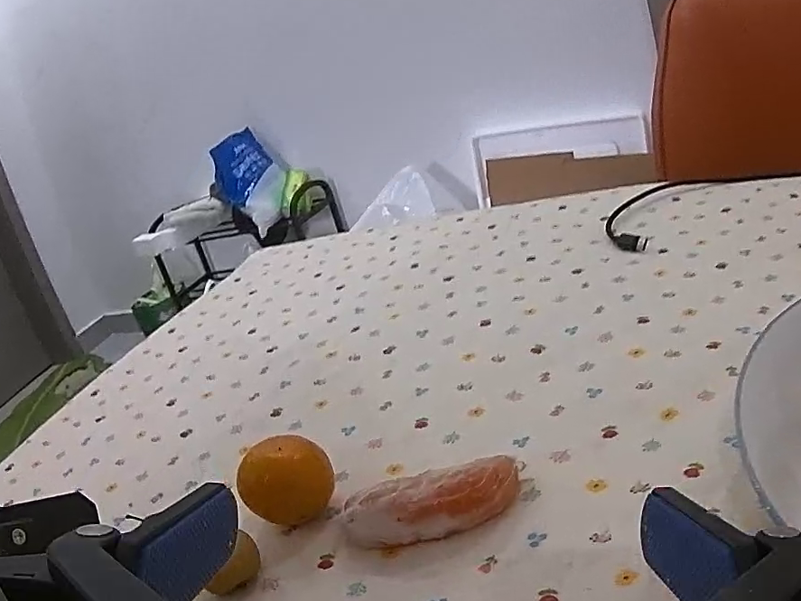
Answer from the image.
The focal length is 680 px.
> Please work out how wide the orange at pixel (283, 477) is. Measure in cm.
3.9 centimetres.
